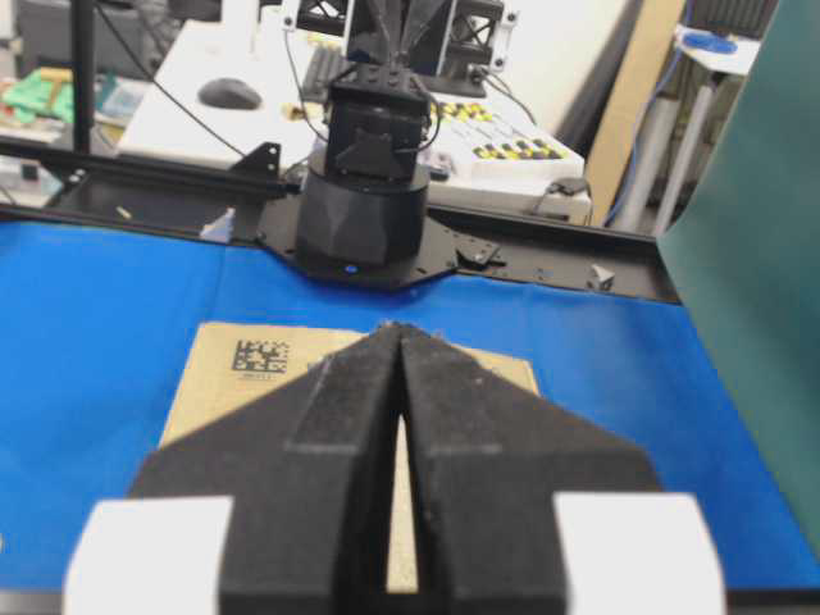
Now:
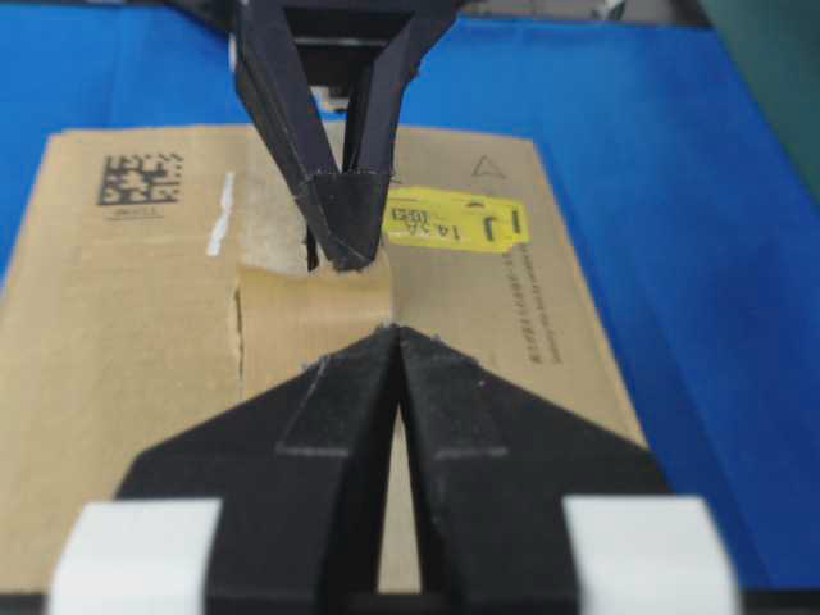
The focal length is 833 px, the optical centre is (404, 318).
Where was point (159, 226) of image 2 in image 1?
[272, 386]
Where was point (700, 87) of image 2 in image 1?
[669, 347]
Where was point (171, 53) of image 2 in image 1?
[260, 281]
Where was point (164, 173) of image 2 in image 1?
[277, 354]
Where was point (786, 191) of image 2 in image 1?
[732, 430]
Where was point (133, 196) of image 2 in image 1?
[256, 366]
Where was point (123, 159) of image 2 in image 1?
[249, 343]
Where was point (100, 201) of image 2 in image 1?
[233, 367]
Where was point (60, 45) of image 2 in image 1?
[178, 268]
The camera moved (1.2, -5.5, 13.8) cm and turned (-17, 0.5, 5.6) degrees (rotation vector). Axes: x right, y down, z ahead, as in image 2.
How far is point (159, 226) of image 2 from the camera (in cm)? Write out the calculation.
In image 1: (272, 386)
Lens distortion: small
Corrected for the turn = (272, 386) rotated by (17, -0.5, -5.6) degrees = (257, 150)
Parallax in x = 257 - 159 = 98 px
Pixels from centre = 257 - 404 = -147 px
Depth = (focal length * move right - pixels from centre * move ahead) / parallax = (833 * 1.2 - (-147) * 13.8) / 98 = (999.6 - (-2028.6)) / 98 = 3028.2 / 98 = 30.9 cm
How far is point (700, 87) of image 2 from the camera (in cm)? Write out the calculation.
In image 1: (669, 347)
Lens distortion: small
Corrected for the turn = (669, 347) rotated by (17, -0.5, -5.6) degrees = (660, 68)
Parallax in x = 660 - 700 = -40 px
Pixels from centre = 660 - 404 = 256 px
Depth = (focal length * move right - pixels from centre * move ahead) / parallax = (833 * 1.2 - 256 * 13.8) / (-40) = (999.6 - 3532.8) / (-40) = -2533.2 / (-40) = 63.3 cm
